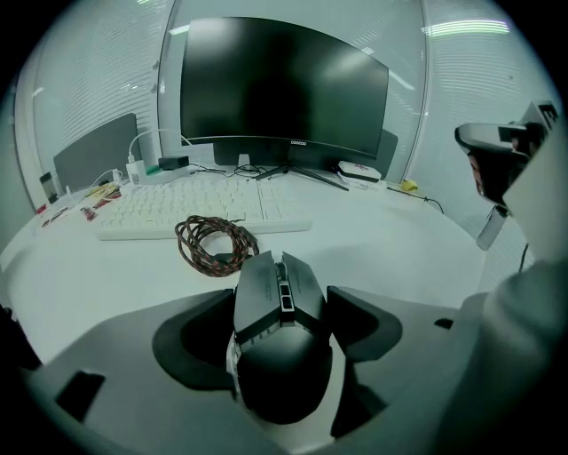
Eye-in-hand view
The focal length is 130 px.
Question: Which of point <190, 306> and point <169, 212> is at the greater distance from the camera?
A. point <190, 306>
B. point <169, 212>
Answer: B

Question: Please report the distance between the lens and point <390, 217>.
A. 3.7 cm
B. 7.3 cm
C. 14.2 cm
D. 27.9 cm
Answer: D

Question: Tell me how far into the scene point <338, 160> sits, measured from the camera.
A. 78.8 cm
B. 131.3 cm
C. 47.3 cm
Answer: C

